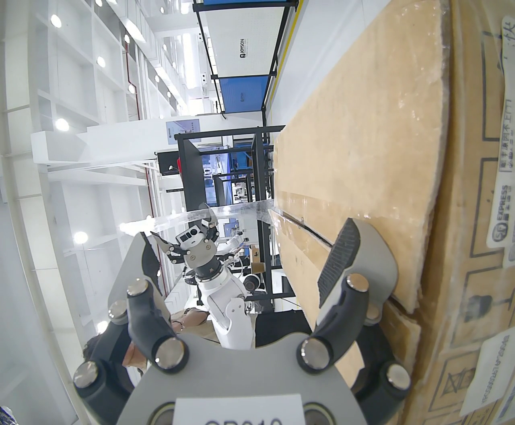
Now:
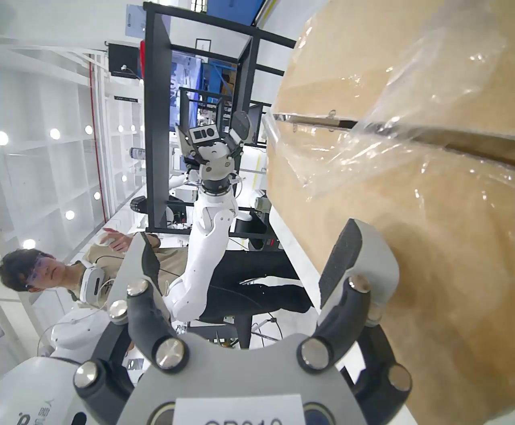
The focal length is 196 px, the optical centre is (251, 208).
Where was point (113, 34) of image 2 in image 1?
[160, 144]
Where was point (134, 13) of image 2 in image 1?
[172, 127]
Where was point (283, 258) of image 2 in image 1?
hidden
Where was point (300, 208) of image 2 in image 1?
[295, 279]
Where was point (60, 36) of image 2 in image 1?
[121, 154]
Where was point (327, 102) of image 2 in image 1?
[286, 201]
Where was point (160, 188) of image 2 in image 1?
hidden
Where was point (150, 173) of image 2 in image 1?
hidden
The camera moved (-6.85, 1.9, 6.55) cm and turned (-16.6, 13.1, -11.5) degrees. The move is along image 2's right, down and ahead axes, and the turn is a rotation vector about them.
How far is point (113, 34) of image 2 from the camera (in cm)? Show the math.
Same point in image 1: (160, 144)
Lens distortion: too large to triangulate
Depth by eye: about 221.6 cm
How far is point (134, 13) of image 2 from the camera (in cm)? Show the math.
Same point in image 1: (172, 127)
Lens distortion: too large to triangulate
Depth by eye: about 215.2 cm
